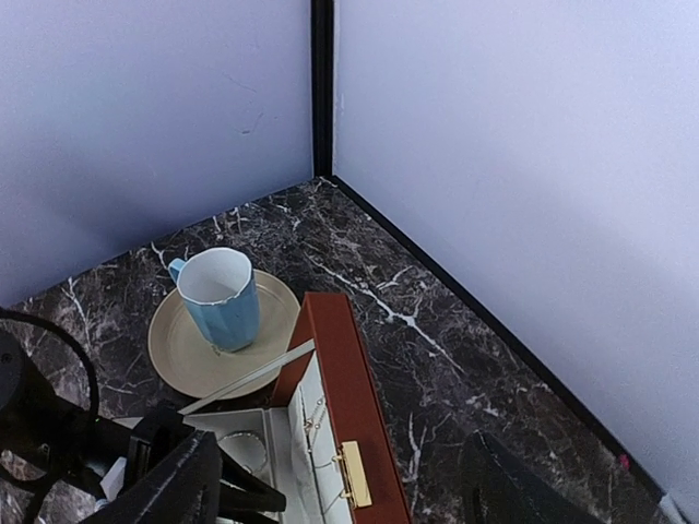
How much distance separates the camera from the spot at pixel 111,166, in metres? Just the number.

0.514

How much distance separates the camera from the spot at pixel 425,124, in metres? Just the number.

0.484

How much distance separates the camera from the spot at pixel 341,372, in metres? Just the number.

0.191

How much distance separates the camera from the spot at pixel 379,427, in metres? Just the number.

0.172

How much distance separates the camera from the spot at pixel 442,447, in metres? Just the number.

0.367

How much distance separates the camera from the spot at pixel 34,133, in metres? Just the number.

0.400

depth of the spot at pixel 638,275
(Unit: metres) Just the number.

0.292

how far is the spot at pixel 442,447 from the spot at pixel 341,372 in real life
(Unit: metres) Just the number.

0.254

